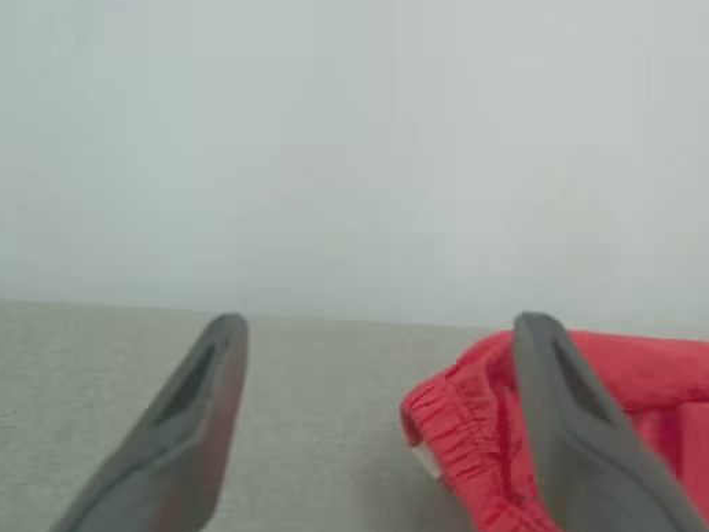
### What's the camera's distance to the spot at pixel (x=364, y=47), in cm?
The depth is 50.8 centimetres.

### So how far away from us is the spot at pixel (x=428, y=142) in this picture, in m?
Depth: 0.548 metres.

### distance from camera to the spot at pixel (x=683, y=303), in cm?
Maybe 67.5 centimetres.

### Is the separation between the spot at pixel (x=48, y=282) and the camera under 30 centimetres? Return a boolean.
false

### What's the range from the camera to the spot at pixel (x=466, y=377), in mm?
The spot at pixel (x=466, y=377) sits about 231 millimetres away.

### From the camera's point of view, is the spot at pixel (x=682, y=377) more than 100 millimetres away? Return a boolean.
true

